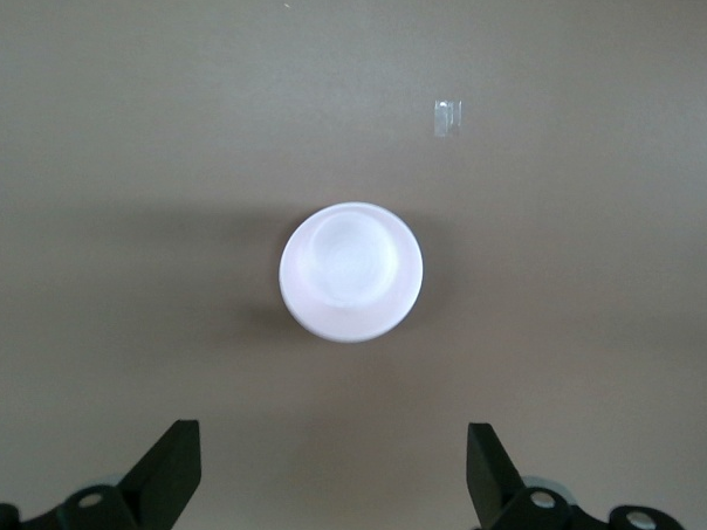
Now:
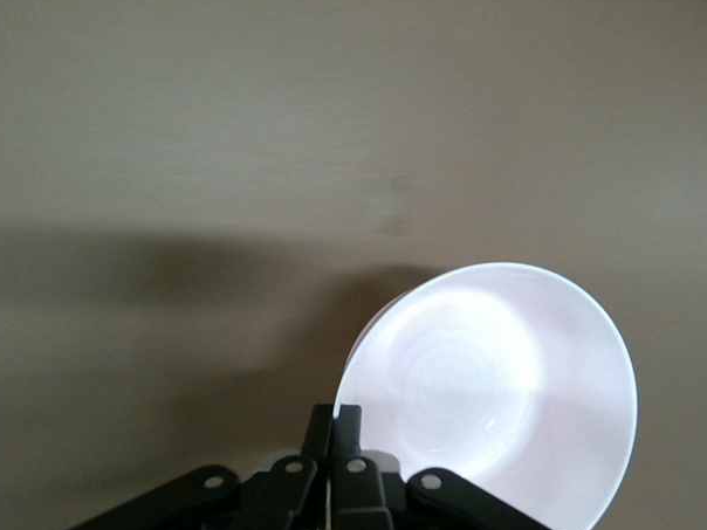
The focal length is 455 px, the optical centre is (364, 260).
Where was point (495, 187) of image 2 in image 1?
[500, 101]
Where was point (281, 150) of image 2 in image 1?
[381, 84]
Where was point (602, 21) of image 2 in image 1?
out of view
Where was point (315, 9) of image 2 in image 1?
[398, 7]
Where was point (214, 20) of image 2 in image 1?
[348, 19]
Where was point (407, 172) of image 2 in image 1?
[448, 94]
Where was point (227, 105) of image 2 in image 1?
[354, 63]
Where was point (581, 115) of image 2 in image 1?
[556, 54]
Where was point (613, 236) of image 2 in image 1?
[579, 129]
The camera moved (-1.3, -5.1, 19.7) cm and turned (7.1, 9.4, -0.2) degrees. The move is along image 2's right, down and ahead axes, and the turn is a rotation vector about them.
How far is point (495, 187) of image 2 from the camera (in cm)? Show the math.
Match in image 1: (500, 101)
Lens distortion: small
Without the rotation = (500, 101) rotated by (-7.1, -9.4, 0.2) degrees = (419, 167)
Shift in x = 419 - 495 = -76 px
Pixels from centre = 419 - 364 = 55 px
Depth = (focal length * move right - pixels from centre * move ahead) / shift = (455 * (-1.3) - 55 * 19.7) / (-76) = (-591.5 - 1083.5) / (-76) = -1675 / (-76) = 22.0 cm
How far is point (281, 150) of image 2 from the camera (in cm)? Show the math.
Match in image 1: (381, 84)
Lens distortion: small
Without the rotation = (381, 84) rotated by (-7.1, -9.4, 0.2) degrees = (307, 145)
Shift in x = 307 - 281 = 26 px
Pixels from centre = 307 - 364 = -57 px
Depth = (focal length * move right - pixels from centre * move ahead) / shift = (455 * (-1.3) - (-57) * 19.7) / 26 = (-591.5 - (-1122.9)) / 26 = 531.4 / 26 = 20.4 cm
